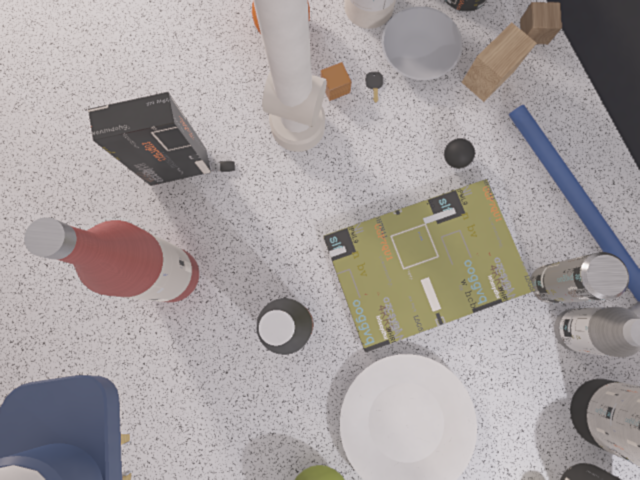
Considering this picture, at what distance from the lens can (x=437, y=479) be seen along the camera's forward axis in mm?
581

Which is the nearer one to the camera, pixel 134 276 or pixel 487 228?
pixel 134 276

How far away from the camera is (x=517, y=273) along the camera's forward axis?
24.55 inches

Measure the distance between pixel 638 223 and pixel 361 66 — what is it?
1.502 feet

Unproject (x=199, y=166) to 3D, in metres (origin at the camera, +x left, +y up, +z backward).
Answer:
(0.165, 0.101, -0.631)

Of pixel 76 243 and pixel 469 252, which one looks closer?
pixel 76 243

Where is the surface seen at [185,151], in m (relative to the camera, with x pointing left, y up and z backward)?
(0.167, 0.110, -0.573)

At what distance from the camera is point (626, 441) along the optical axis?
498mm

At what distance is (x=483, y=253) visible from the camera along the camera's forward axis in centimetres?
62.8

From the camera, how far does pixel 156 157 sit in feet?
1.87

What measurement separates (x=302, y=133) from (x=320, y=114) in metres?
0.04

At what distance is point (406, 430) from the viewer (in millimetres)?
601

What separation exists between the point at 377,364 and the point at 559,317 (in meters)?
0.26

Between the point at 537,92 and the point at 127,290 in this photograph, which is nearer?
the point at 127,290

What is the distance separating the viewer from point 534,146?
65.3 cm

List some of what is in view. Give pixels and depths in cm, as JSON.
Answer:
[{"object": "key", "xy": [374, 83], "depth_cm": 68.4}, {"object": "box", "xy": [150, 138], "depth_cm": 51.7}]

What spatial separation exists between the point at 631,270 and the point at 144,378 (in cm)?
66.8

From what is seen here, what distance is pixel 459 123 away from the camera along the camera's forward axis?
2.222ft
